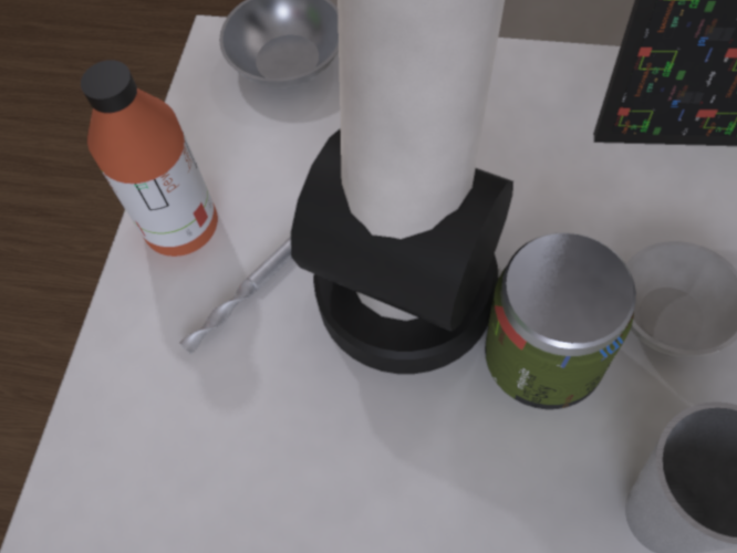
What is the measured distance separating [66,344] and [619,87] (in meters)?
1.335

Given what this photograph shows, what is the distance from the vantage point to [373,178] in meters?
0.398

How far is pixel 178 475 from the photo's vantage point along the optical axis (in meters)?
0.509

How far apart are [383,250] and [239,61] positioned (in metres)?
0.299

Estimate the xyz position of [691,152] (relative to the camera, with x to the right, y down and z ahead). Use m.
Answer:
(0.248, -0.096, 0.603)

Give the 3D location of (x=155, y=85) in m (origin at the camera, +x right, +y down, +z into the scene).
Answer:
(-0.511, -0.458, 1.852)

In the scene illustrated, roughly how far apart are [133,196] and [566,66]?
36.9 centimetres

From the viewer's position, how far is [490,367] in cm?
51.6

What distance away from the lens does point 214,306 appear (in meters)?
0.565

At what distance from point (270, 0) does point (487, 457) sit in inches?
16.72

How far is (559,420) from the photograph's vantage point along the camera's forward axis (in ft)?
1.677

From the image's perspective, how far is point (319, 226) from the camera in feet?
1.465

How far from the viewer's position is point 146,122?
18.84 inches

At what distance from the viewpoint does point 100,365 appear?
549 millimetres

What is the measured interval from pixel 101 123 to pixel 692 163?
43.0 centimetres

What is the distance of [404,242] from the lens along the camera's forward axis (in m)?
0.429

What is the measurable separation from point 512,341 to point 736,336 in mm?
157

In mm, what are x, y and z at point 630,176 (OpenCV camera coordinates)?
(200, -76, 596)
